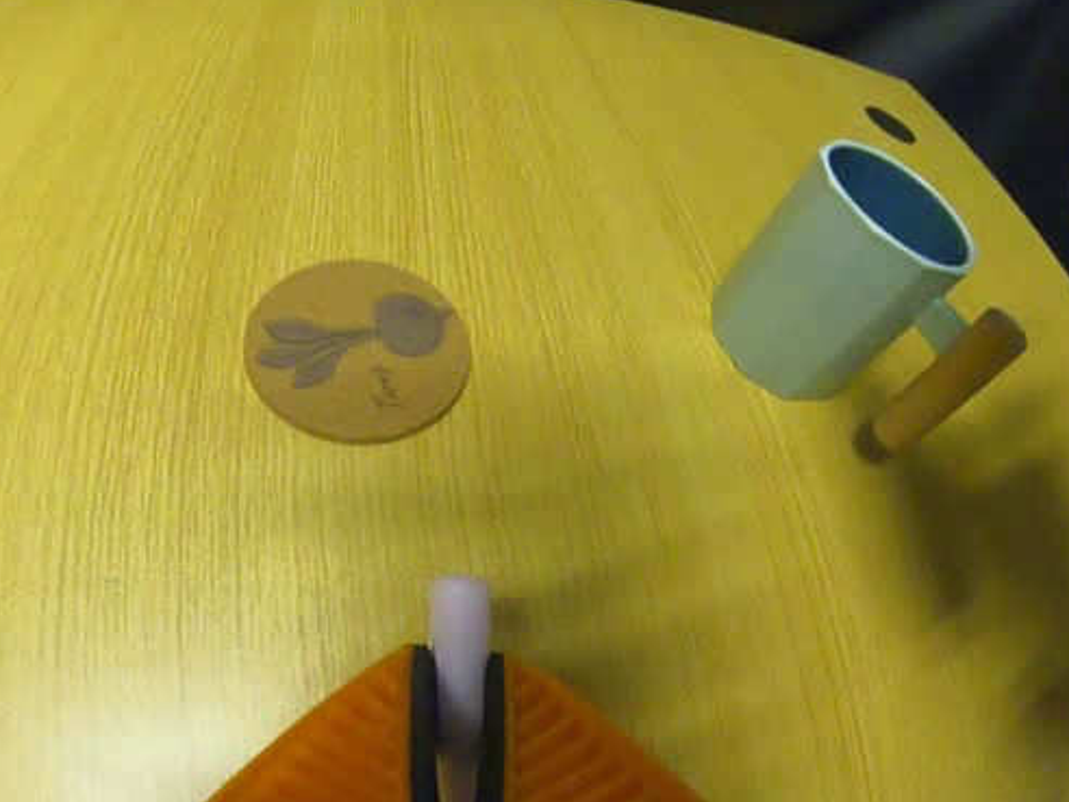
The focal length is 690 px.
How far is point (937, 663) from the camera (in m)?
0.217
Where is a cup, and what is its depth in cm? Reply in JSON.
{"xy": [861, 255], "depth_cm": 21.1}
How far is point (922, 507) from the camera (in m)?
0.262
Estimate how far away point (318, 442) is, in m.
0.229
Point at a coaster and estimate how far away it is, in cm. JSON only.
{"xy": [357, 335], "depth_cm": 25.5}
